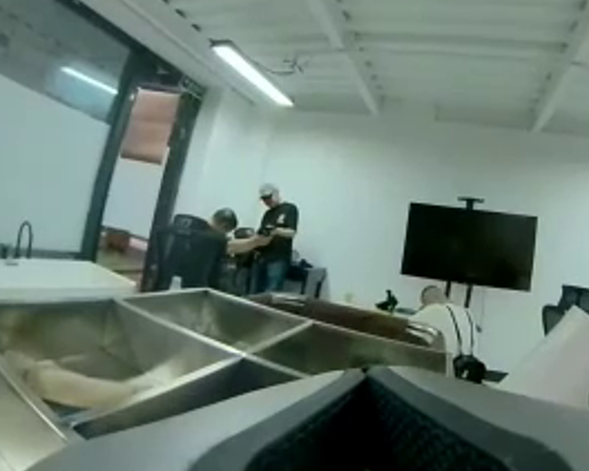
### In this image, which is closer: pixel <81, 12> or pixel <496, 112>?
pixel <81, 12>

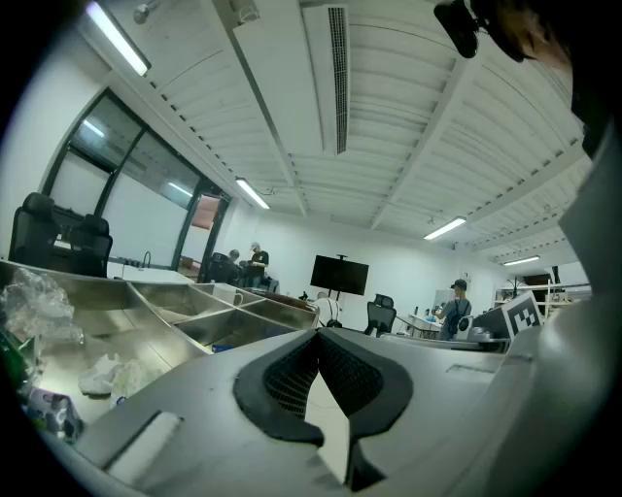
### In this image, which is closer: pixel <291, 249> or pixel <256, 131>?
pixel <256, 131>

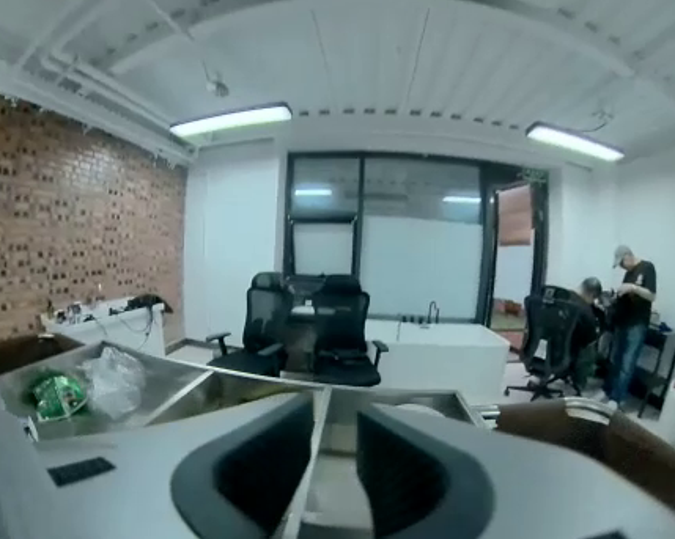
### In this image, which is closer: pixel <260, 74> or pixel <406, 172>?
pixel <260, 74>

